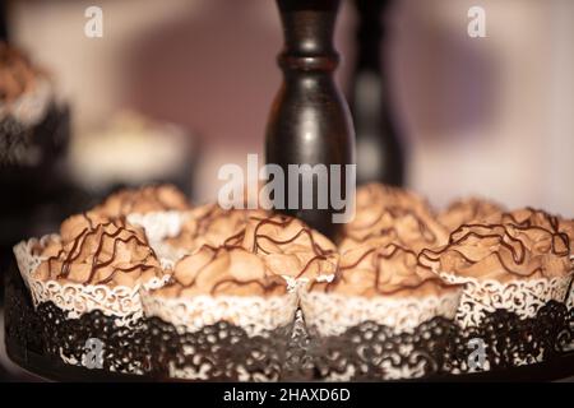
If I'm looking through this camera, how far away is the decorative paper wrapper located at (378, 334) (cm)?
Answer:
65.8 cm
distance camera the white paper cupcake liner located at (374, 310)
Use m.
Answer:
0.662 m
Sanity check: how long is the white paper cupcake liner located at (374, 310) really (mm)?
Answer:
73 mm
